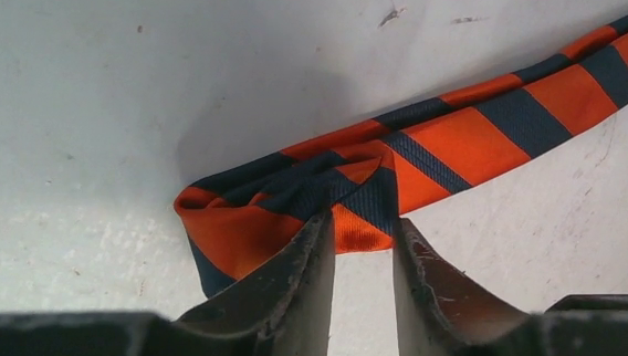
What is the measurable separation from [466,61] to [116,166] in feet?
0.40

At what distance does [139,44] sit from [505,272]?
0.703 ft

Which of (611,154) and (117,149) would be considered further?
(611,154)

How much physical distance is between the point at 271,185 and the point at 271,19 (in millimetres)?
47

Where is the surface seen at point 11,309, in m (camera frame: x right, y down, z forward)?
(-0.083, 0.036, 0.141)

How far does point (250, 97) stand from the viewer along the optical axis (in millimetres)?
141

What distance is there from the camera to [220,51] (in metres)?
0.13

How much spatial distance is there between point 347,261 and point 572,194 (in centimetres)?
14.0

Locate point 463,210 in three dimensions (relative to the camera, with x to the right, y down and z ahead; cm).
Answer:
(6.8, 1.5, 21.0)

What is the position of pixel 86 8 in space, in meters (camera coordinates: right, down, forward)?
(-0.052, -0.039, 0.114)

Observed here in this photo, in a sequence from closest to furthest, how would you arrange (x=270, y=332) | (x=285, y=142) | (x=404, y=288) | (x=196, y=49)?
1. (x=270, y=332)
2. (x=404, y=288)
3. (x=196, y=49)
4. (x=285, y=142)

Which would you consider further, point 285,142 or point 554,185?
point 554,185

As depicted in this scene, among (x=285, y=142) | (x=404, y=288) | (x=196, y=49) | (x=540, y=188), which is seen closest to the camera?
(x=404, y=288)

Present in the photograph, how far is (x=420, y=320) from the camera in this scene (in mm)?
77

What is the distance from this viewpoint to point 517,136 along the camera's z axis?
0.600ft

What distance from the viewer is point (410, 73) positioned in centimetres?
16.2

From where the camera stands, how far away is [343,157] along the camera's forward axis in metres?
0.15

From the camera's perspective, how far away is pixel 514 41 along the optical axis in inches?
6.91

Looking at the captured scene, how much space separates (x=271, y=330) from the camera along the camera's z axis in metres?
0.07

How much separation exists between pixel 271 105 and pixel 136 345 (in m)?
0.12

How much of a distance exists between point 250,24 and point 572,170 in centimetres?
18.8

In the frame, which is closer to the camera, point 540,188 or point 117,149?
point 117,149

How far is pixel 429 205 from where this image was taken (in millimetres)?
199
